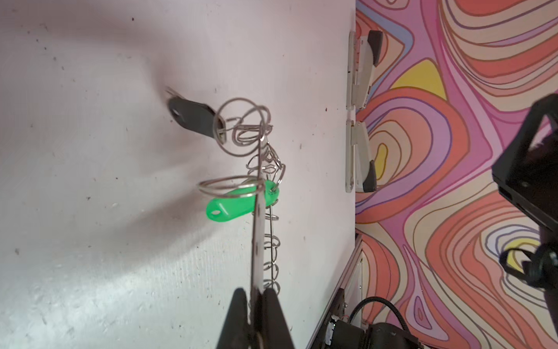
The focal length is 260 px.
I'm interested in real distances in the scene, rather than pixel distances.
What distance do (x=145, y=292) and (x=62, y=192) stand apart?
0.086 m

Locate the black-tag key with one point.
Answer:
(192, 117)

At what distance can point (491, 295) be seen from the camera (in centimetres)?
67.8

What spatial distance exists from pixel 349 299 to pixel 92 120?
687 millimetres

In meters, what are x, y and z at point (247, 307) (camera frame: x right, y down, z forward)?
(-0.011, 0.042, 0.090)

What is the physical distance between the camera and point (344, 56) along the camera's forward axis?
0.527m

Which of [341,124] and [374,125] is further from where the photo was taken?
[374,125]

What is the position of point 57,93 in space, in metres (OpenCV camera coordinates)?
(-0.111, -0.038, 0.117)

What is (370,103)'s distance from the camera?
69.0 cm

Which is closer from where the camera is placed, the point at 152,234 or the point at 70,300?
the point at 70,300

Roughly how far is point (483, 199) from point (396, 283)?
30.5 centimetres

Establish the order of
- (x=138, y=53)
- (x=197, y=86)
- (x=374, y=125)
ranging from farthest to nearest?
(x=374, y=125) → (x=197, y=86) → (x=138, y=53)

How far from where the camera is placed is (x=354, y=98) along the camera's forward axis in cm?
56.1

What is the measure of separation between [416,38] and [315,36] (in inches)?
13.47

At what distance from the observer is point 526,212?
0.276 meters

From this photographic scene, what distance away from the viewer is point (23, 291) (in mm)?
115

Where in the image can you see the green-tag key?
[232, 204]

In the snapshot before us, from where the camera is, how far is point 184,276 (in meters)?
0.205

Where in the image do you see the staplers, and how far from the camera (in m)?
(359, 69), 0.548 m

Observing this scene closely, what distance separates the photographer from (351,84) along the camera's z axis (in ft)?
1.829
